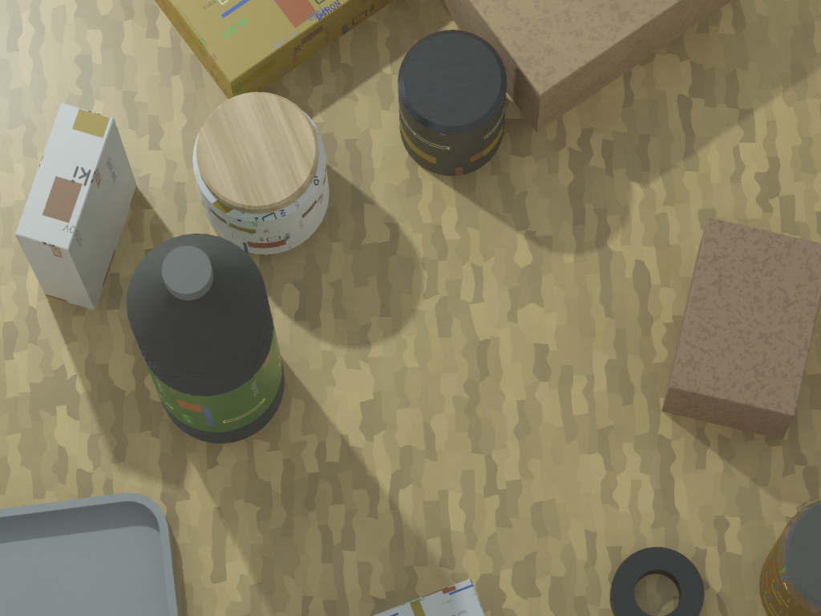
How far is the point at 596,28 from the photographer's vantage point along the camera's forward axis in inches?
85.23

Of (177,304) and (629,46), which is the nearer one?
(177,304)

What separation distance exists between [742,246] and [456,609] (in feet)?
1.029

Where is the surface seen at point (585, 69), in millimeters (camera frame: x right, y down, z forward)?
(120, -164, 2169)

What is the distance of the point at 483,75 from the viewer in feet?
7.003

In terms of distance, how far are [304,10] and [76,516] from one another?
0.384m

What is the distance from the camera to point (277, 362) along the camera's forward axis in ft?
6.924

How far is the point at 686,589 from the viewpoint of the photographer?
84.29 inches

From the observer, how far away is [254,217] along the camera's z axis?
6.983 ft

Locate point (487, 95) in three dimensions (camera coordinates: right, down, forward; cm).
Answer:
(5.2, -14.4, 213.1)

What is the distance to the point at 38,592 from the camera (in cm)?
216.1

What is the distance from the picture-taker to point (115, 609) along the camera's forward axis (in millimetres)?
2158

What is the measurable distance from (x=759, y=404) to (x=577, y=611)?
0.631 ft

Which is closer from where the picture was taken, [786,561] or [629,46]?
[786,561]

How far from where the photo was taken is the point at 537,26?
7.105 ft

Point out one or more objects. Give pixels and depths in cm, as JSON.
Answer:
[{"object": "box", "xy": [77, 206], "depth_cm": 205.9}, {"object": "jar", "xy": [261, 172], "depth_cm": 211.7}]

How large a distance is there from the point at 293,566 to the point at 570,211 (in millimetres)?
318
